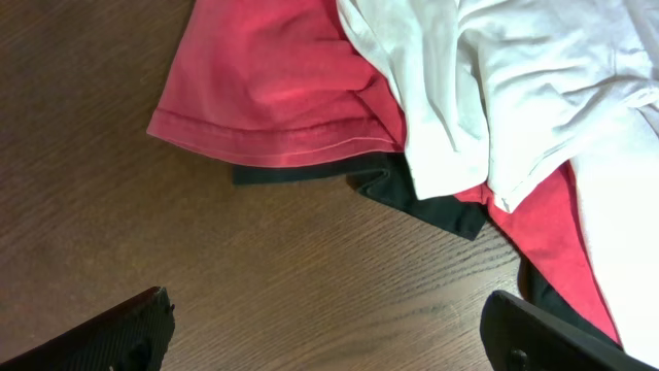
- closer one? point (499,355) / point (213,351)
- point (499,355)
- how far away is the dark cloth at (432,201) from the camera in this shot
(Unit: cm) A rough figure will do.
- 20 centimeters
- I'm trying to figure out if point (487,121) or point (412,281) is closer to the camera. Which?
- point (487,121)
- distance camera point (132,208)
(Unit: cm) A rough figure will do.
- 21 centimeters
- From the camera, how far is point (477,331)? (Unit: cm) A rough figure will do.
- 21 centimeters
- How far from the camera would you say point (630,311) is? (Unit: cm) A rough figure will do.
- 20 centimeters
